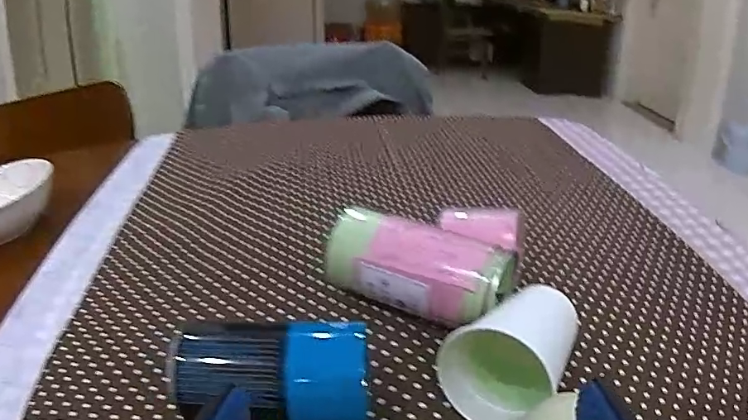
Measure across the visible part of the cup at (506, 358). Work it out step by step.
True size: about 10.1 cm
Edge pixels: (454, 406), (570, 301)
Size in the image = sqrt((570 - 454)^2 + (406 - 301)^2) = 156 px
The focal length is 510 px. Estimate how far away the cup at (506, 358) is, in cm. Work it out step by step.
Distance from the camera = focal length * true size / size in the image = 510 * 10.1 / 156 = 33.0 cm
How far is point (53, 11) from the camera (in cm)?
167.9
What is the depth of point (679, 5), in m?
3.148
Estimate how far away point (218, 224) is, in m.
0.502
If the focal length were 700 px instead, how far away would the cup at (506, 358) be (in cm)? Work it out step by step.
Distance from the camera = focal length * true size / size in the image = 700 * 10.1 / 156 = 45.3 cm
